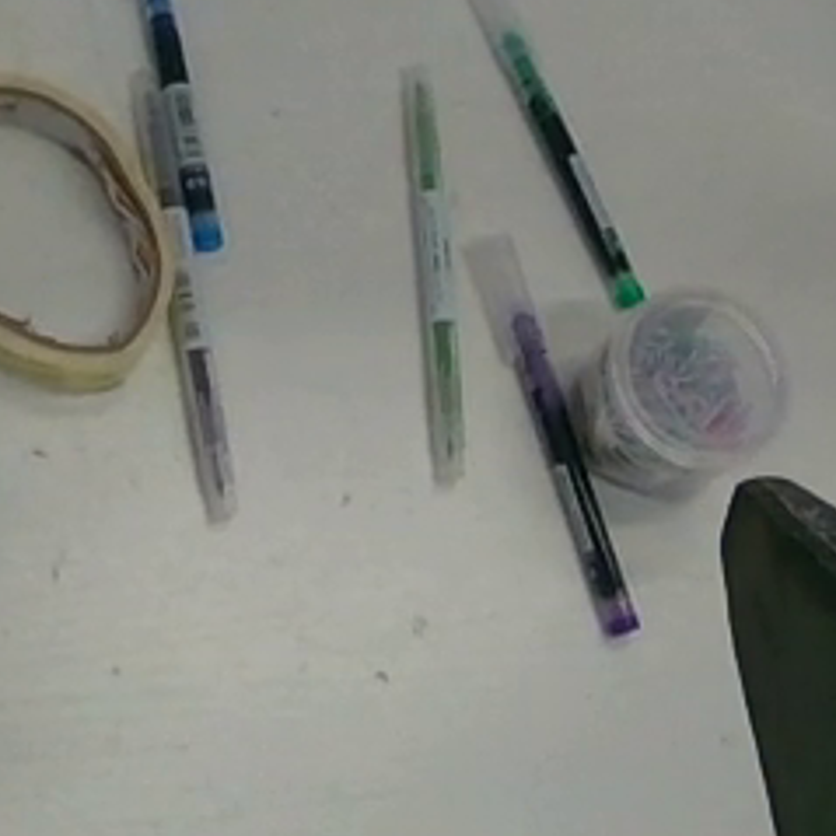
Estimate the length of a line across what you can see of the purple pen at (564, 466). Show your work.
True size ≈ 14.3 cm
Endpoints: (485, 238), (623, 634)
Apparent size = √((623 - 485)² + (634 - 238)²) = 419 px
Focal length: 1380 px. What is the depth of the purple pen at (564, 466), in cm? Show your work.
Depth = focal length × true size / apparent size = 1380 × 14.3 / 419 = 47.1 cm
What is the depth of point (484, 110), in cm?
50.3
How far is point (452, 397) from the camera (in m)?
0.452
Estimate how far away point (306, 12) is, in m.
0.494
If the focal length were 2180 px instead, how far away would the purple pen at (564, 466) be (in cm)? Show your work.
Depth = focal length × true size / apparent size = 2180 × 14.3 / 419 = 74.4 cm
